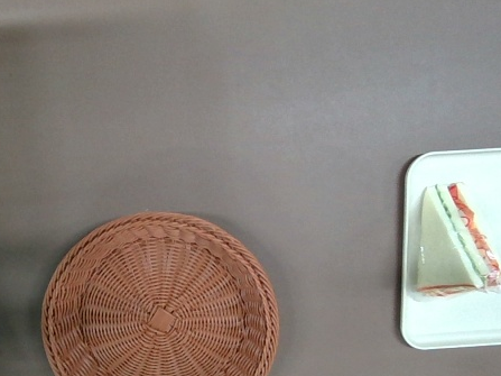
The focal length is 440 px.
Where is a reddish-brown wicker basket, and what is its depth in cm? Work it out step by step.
Location: (160, 313)
Edge pixels: (43, 324), (278, 324)
Span in the image = 278 - 43 = 235 px
True span ≈ 29.1 cm
Depth = focal length * true span / span in the image = 440 * 29.1 / 235 = 54.5 cm
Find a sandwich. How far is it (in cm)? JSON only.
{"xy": [456, 257], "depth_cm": 50.0}
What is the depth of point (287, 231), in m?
0.572
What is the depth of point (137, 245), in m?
0.558
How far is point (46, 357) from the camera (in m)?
0.601
